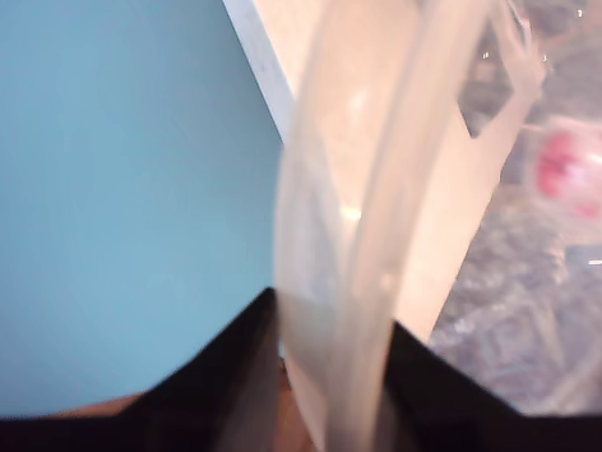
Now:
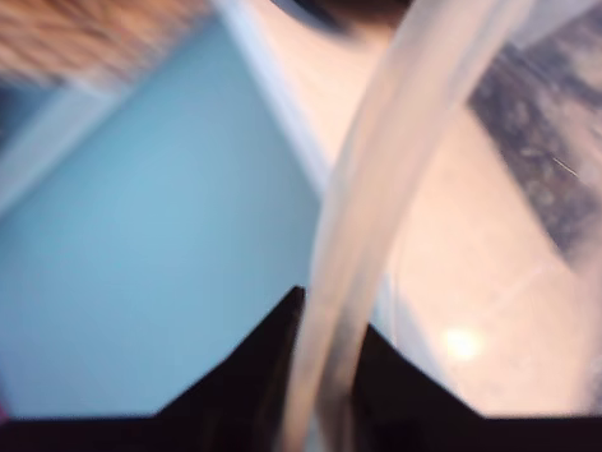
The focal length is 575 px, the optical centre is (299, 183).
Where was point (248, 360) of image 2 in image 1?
on the gripper
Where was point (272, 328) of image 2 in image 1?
on the gripper
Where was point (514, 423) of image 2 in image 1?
on the gripper
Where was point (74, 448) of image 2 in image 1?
on the gripper
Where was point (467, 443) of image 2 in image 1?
on the gripper
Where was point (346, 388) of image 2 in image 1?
on the gripper
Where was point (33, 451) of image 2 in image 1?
on the gripper
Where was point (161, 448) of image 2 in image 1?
on the gripper
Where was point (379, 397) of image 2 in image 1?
on the gripper
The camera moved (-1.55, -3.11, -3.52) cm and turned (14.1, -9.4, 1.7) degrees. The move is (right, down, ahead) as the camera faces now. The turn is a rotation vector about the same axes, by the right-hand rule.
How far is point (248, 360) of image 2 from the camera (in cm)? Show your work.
In image 1: it moves with the camera, so can't triangulate
Depth by eye ≈ 9.6 cm
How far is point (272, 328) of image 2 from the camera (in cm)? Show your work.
In image 1: it moves with the camera, so can't triangulate
Depth by eye ≈ 10.8 cm
